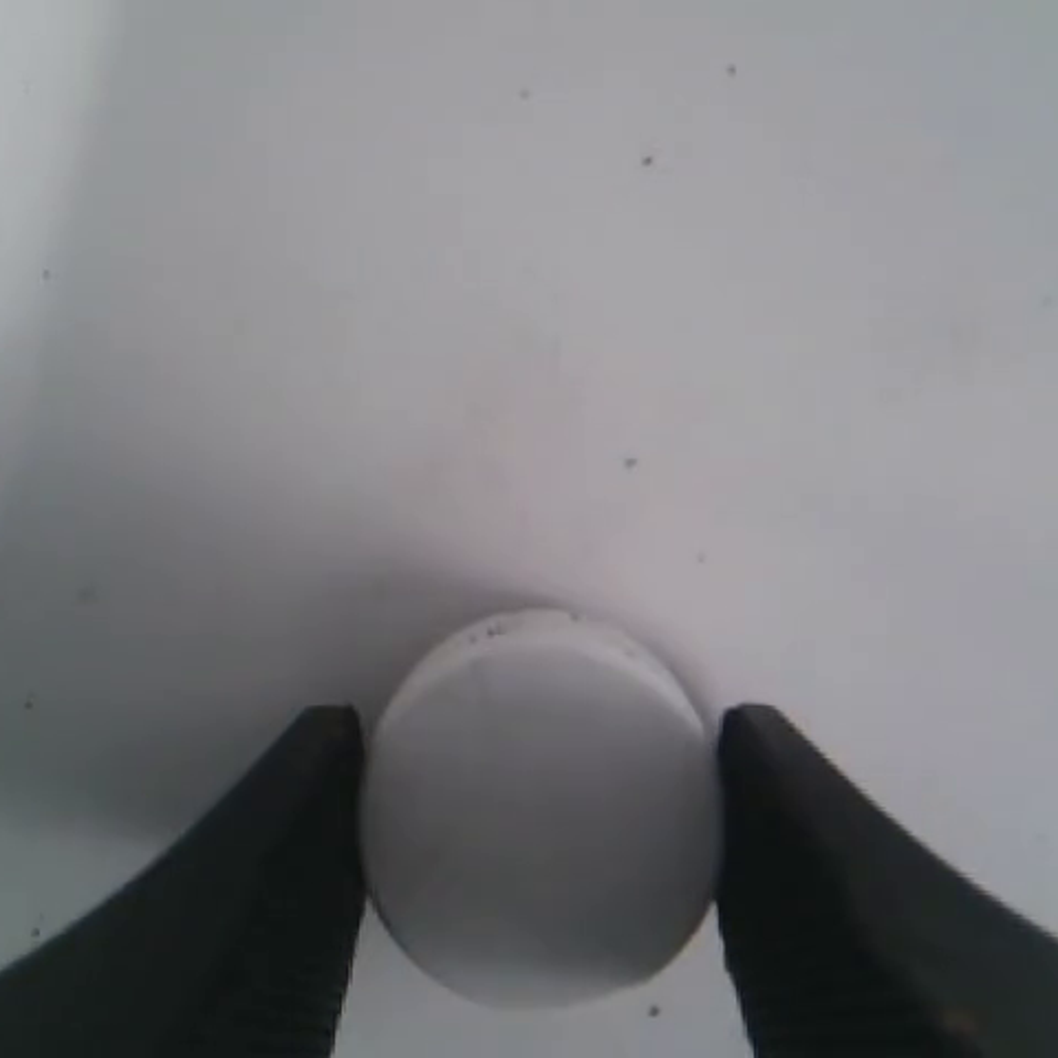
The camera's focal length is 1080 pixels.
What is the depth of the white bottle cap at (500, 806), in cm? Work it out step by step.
Real size ≈ 3.4 cm
Endpoints: (362, 806), (717, 806)
Size in the image = 717 - 362 = 355 px
Distance = focal length × real size / size in the image = 1080 × 3.4 / 355 = 10.3 cm
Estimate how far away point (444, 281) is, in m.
0.122
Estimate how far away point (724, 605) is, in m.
0.123
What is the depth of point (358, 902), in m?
0.109
